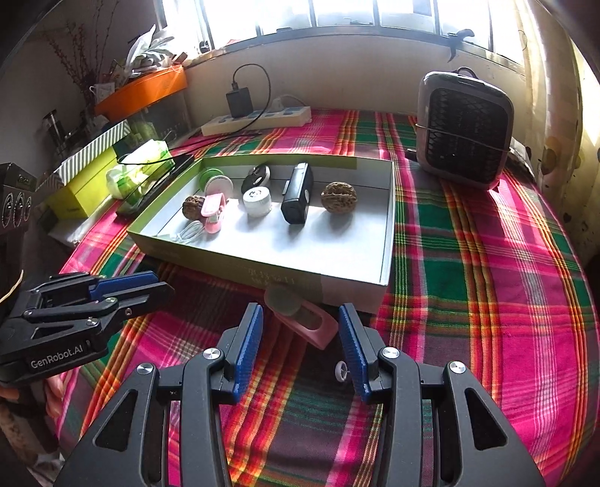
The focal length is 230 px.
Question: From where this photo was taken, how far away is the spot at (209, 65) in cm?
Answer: Approximately 42.7cm

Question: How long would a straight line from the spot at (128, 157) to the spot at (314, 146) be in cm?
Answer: Approximately 34.5cm

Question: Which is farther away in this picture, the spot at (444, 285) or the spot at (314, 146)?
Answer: The spot at (314, 146)

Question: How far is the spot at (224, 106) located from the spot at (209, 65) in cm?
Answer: Approximately 13.6cm

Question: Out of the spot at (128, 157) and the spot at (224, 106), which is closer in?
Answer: The spot at (128, 157)

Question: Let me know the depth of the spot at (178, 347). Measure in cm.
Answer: Approximately 14.1cm

